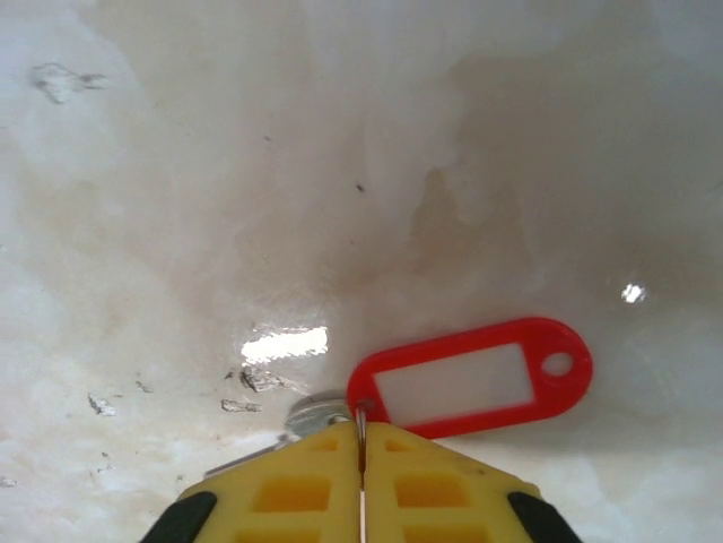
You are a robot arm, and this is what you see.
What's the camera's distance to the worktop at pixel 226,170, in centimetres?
I'd estimate 8.5 centimetres.
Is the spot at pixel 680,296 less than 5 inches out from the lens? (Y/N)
Y
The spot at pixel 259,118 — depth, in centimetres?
Close to 8.0 centimetres.
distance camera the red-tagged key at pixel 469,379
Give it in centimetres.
Close to 9.0 centimetres.
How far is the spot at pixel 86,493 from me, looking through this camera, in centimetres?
Somewhere near 13.0 centimetres.
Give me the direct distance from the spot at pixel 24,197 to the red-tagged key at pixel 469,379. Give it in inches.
Roughly 4.1 inches in a straight line.
